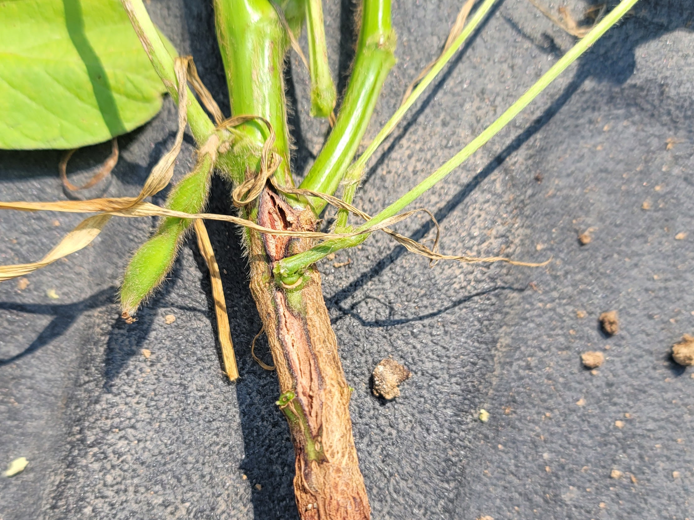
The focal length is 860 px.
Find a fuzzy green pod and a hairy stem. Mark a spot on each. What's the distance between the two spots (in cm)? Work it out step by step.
Fuzzy green pod: at (166, 239), depth: about 13.5 cm
Hairy stem: at (475, 145), depth: about 13.5 cm
Difference in the image plane: about 5.0 cm
Depth difference = 13.5 - 13.5 = 0.0 cm
Straight-line distance = sqrt(difference in the image plane^2 + depth difference^2) = sqrt(5.0^2 + 0.0^2) = 5.0 cm
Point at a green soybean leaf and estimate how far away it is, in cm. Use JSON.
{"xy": [29, 59], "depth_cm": 14.4}
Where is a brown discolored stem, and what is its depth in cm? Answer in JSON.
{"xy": [336, 509], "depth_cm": 13.8}
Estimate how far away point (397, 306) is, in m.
0.157
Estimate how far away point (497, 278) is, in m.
0.160
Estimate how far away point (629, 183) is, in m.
0.159
